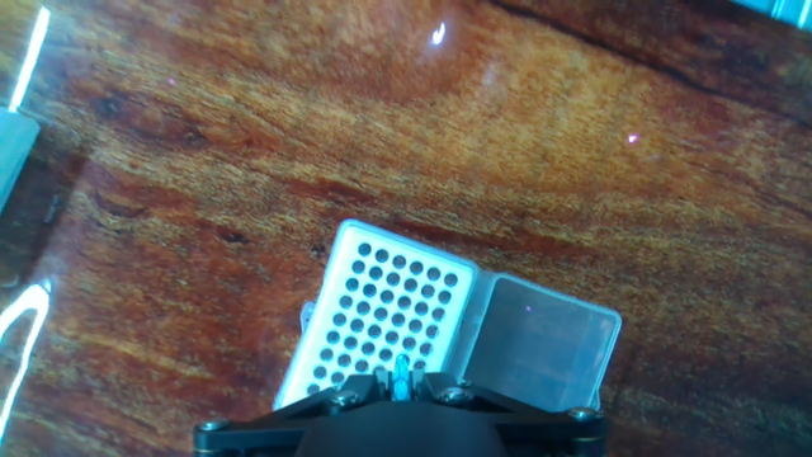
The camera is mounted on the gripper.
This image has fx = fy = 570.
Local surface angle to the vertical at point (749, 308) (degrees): 90°
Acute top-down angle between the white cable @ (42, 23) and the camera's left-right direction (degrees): 74°
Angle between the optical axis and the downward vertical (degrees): 3°
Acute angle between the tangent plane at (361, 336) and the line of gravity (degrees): 90°
